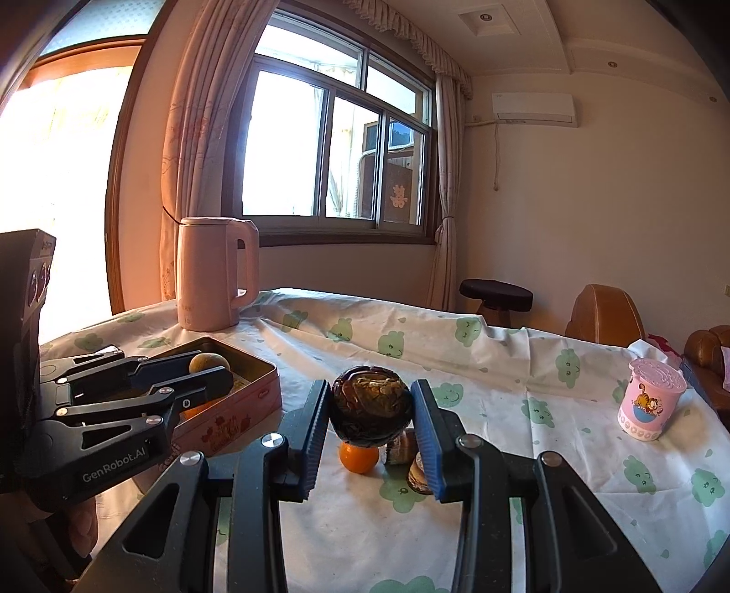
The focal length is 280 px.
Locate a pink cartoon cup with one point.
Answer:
(649,397)

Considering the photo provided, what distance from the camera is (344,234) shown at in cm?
164.4

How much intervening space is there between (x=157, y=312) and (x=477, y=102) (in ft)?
9.802

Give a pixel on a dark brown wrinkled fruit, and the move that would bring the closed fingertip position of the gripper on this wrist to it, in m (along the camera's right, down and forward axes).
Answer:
(370, 408), offset (0.000, 0.000, -0.024)

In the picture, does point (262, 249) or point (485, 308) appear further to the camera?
point (485, 308)

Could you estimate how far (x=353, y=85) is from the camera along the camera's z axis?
1456 millimetres

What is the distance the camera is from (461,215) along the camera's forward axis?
2.414m

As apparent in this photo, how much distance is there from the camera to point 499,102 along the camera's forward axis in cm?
180.8

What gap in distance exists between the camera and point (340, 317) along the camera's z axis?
0.492 m

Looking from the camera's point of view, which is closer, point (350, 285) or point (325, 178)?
point (325, 178)

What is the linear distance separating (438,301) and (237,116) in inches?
81.38

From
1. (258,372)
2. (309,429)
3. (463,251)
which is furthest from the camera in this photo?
(463,251)

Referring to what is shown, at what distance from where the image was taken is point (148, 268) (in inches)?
34.71

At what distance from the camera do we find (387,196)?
1.985 m

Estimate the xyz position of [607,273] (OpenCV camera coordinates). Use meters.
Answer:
(1.956, -0.337, 1.642)

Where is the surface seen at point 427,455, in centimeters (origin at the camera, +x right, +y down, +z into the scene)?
(1.9, 4.5, 8.0)

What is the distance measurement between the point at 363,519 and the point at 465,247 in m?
2.638

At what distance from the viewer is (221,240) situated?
0.451m

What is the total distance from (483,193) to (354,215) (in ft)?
4.362
